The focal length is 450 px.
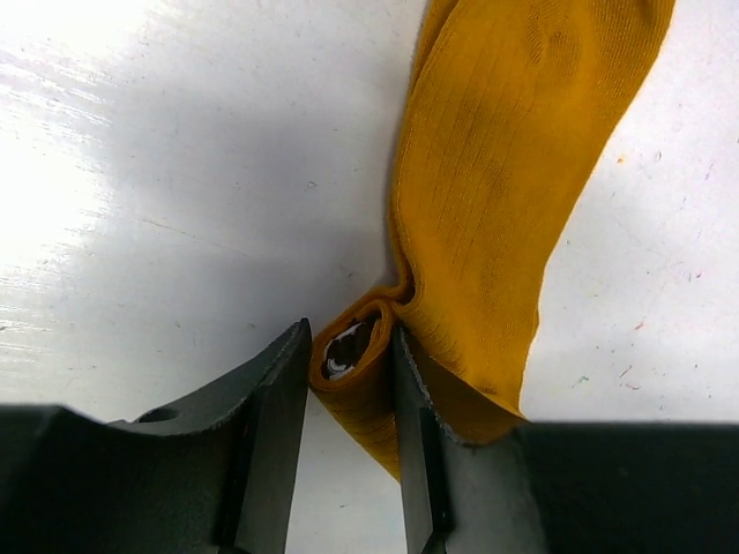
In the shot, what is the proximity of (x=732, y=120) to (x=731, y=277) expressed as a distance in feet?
0.298

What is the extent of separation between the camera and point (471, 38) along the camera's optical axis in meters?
0.131

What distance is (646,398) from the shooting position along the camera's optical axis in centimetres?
25.5

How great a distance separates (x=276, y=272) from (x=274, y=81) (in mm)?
55

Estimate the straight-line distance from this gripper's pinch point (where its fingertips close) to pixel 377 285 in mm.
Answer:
20

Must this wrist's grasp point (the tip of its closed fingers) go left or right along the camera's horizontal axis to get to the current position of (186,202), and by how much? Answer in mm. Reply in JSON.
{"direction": "left", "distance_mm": 44}

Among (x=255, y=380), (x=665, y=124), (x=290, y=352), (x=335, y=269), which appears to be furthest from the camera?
(x=665, y=124)

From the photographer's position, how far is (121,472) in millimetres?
45

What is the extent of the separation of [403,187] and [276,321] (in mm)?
59

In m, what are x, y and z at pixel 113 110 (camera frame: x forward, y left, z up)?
(0.109, 0.062, 0.041)

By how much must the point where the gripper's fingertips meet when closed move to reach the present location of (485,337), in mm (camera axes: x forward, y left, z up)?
(28, -52, -5)

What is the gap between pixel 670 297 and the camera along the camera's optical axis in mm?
227

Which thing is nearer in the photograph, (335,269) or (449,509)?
(449,509)

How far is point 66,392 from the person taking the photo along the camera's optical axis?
131 mm

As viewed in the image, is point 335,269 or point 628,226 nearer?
point 335,269

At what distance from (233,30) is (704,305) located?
263mm

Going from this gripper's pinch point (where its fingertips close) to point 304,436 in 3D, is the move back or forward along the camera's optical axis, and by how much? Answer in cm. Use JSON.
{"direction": "forward", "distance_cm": 2.2}

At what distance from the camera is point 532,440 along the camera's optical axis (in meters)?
0.033

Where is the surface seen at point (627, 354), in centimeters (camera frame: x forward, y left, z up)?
(23.2, -13.4, -3.9)

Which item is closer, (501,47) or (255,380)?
(255,380)

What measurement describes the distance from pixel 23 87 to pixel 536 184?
0.150 m

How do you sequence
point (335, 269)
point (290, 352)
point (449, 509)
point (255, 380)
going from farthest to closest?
point (335, 269), point (290, 352), point (255, 380), point (449, 509)

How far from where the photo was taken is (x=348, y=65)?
4.95 inches

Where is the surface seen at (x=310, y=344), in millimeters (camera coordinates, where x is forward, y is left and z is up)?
(147, 19, -21)

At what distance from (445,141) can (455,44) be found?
2.7 cm

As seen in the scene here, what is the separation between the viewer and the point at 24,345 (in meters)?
0.122

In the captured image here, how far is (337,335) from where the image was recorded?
15.3 cm
